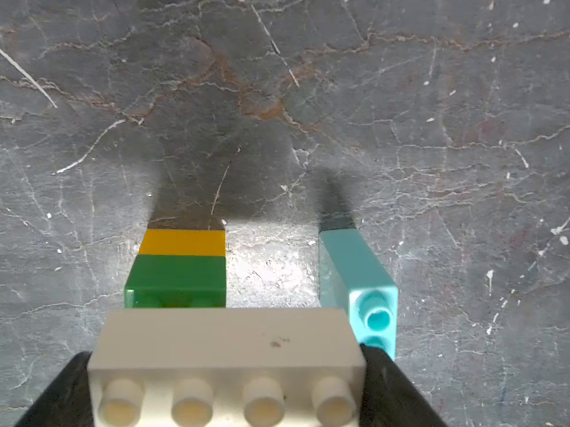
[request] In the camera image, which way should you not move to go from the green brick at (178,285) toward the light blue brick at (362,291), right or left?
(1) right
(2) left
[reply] (2) left
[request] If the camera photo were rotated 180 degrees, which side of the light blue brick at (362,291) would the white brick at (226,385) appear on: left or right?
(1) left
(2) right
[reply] (2) right
